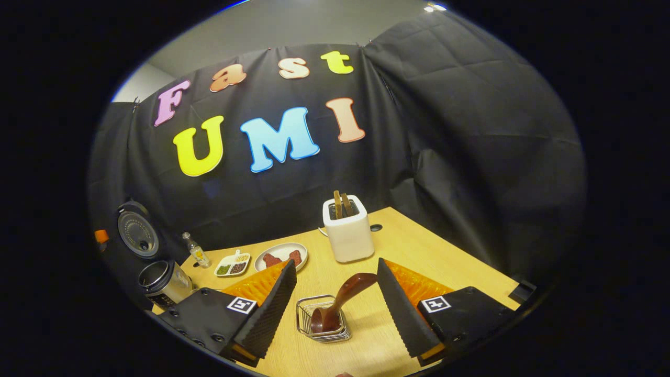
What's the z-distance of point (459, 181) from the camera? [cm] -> 62.6
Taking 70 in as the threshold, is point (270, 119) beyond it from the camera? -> Nope
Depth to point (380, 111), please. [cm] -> 86.3
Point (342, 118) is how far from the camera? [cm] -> 85.4
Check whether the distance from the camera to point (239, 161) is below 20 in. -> Nope
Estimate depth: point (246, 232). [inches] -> 31.4
